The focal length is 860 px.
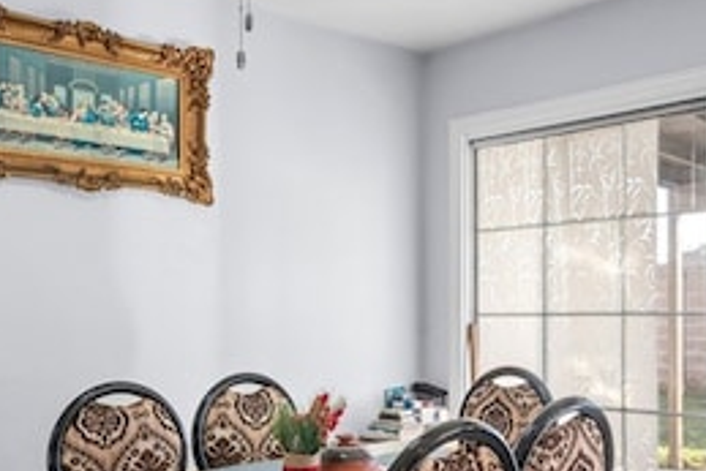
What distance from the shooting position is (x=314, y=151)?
3.78 metres

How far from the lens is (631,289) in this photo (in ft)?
11.2

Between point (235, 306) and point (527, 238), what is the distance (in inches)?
52.8

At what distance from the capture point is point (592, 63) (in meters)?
3.52

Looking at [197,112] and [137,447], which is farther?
[197,112]

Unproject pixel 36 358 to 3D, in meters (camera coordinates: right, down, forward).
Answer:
(-1.04, 0.42, 2.88)

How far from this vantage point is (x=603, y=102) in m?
3.46

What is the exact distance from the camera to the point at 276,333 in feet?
11.6

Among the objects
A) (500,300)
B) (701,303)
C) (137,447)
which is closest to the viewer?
(137,447)

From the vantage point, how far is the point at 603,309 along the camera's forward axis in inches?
138

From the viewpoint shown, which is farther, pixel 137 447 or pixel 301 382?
pixel 301 382

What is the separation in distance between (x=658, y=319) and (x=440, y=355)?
1.09 meters

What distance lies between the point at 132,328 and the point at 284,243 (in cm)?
77

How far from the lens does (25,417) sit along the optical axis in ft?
9.29

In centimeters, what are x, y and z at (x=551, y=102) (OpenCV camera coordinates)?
(85, -55, 364)

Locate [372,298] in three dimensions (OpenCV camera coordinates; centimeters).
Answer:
(9, 30, 394)

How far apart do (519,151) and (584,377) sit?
3.50ft

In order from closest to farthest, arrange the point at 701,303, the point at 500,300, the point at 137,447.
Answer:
the point at 137,447, the point at 701,303, the point at 500,300

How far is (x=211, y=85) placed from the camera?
3433mm

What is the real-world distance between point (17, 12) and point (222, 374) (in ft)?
4.74

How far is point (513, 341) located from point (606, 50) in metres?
1.31

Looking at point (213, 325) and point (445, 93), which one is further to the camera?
point (445, 93)

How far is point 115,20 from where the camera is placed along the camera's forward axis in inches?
126
